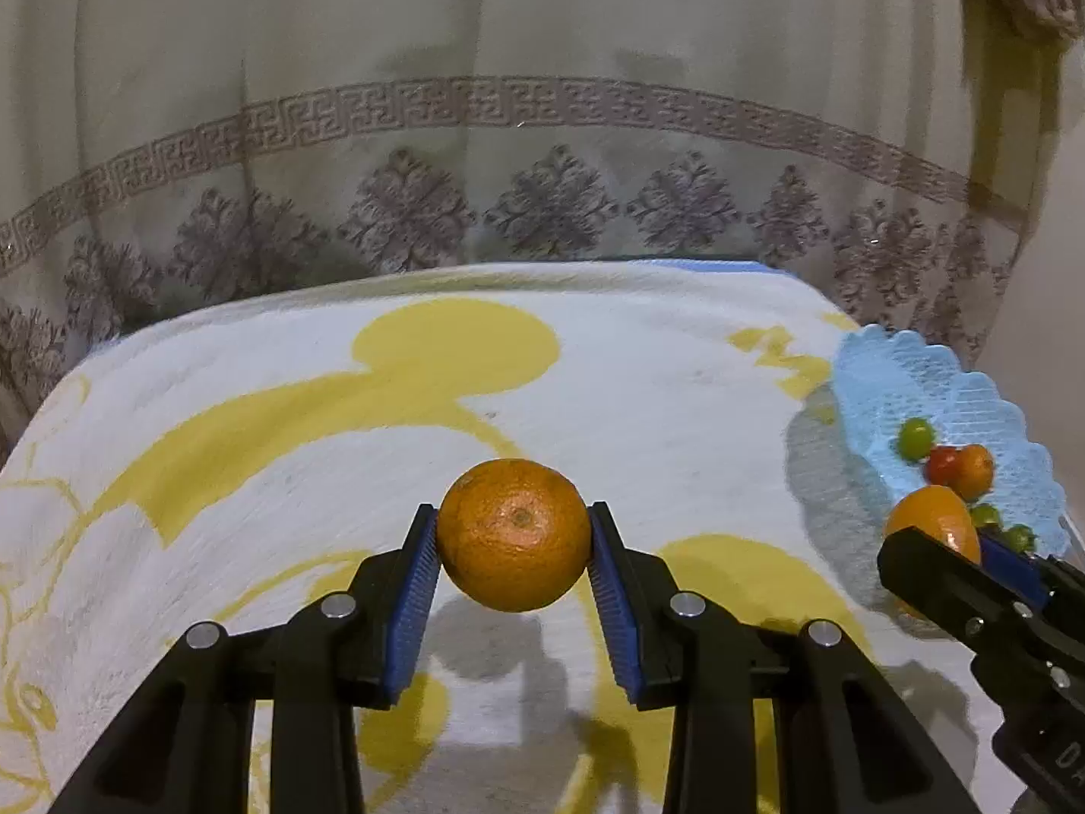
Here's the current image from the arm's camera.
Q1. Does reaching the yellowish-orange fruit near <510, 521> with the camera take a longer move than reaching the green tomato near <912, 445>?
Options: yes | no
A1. no

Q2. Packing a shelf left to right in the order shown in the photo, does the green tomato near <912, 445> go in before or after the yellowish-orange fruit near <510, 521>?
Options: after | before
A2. after

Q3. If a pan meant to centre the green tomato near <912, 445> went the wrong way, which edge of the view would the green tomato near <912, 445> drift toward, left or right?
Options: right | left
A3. right

